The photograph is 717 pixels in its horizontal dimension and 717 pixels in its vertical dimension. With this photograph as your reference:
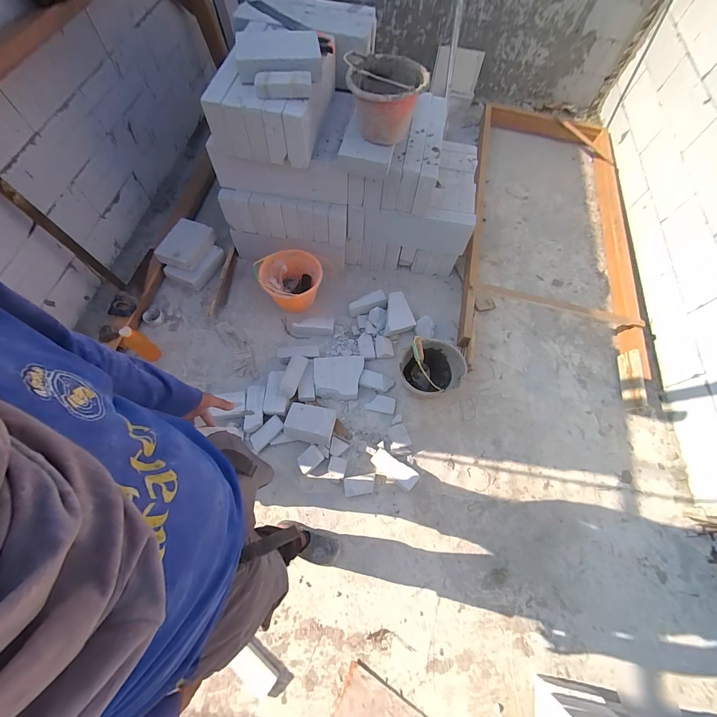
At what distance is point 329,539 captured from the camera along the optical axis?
48.04 inches

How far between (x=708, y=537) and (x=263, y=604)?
1.681m

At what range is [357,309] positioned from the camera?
5.413 ft

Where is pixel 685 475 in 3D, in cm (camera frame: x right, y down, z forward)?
(135.6, 48.4, 135.8)

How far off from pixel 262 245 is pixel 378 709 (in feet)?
6.131

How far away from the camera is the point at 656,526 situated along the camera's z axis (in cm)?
128.6

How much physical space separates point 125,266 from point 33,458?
185.9 centimetres

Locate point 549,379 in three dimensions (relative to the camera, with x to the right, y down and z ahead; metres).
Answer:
(0.925, 0.103, 1.586)

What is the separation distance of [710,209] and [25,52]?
8.653ft

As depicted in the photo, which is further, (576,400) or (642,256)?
(642,256)

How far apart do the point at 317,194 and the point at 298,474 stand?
118.1cm

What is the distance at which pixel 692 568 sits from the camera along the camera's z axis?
1221mm

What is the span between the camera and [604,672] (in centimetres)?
110.5

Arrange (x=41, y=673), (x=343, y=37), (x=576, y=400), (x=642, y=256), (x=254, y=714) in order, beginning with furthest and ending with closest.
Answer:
(x=642, y=256) → (x=576, y=400) → (x=343, y=37) → (x=254, y=714) → (x=41, y=673)

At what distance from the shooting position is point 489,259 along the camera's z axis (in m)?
1.839

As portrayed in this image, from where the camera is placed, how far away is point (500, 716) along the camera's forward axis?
1.060 metres

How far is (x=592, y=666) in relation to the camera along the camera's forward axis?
1.116 m

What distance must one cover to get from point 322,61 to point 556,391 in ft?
5.431

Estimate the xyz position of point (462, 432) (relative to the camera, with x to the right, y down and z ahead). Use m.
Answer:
(0.461, 0.331, 1.454)

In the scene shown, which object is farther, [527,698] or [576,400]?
[576,400]

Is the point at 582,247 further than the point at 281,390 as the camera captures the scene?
Yes

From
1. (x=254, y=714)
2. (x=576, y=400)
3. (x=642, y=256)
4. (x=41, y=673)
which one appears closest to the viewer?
(x=41, y=673)

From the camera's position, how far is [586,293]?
174.8 centimetres
